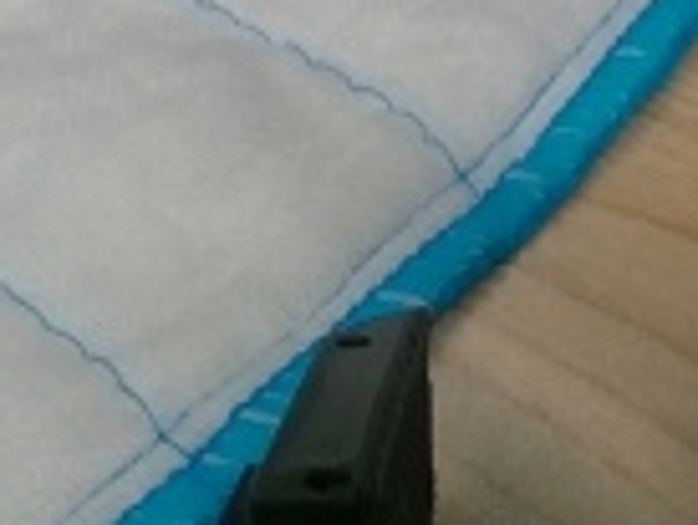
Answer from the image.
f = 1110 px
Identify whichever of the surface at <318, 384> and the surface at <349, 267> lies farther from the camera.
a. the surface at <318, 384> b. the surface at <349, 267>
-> b
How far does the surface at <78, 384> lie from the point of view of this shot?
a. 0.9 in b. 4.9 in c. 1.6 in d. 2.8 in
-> b
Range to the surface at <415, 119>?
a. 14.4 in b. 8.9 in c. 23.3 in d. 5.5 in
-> d
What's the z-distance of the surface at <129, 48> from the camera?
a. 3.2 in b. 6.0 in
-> b
